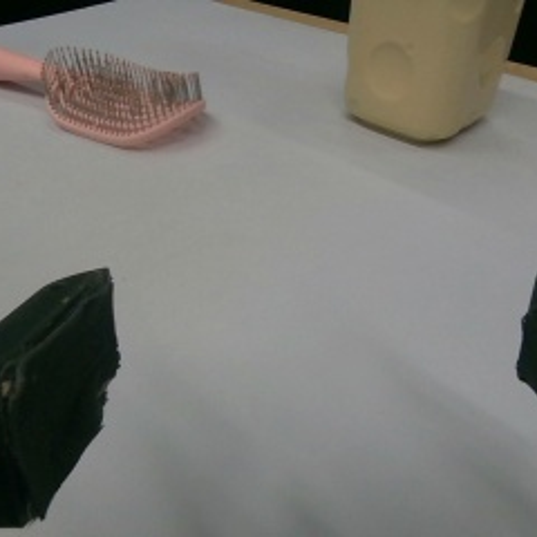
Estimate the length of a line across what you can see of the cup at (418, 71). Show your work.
Actual size ≈ 9.4 cm
Opposite edges: (347, 71), (502, 71)
Size in pixels = 502 − 347 = 155 px
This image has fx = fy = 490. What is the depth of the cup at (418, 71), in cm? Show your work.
Distance from the camera = focal length × actual size ÷ size in pixels = 490 × 9.4 ÷ 155 = 29.7 cm
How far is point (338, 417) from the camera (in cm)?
16.3
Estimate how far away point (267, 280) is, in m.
0.214
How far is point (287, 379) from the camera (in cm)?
17.5
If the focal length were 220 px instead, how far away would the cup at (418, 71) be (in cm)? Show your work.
Distance from the camera = focal length × actual size ÷ size in pixels = 220 × 9.4 ÷ 155 = 13.3 cm
